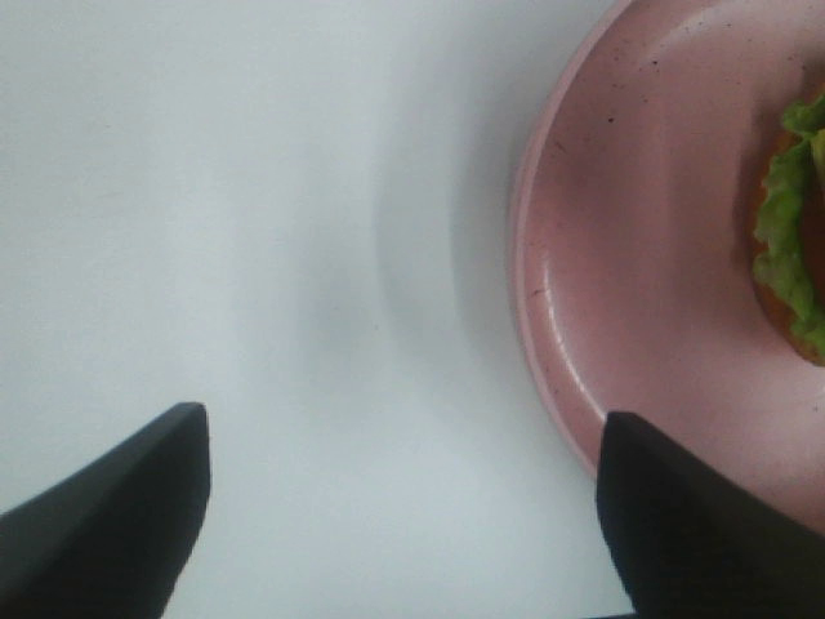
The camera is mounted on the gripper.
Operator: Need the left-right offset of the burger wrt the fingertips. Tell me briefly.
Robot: Should be 117 mm to the right.
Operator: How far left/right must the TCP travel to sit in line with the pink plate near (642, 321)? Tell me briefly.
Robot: 77 mm to the right, more or less.
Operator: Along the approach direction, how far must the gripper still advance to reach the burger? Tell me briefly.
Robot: About 104 mm, forward only.
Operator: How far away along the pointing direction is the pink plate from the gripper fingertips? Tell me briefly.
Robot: 109 mm from the fingertips.
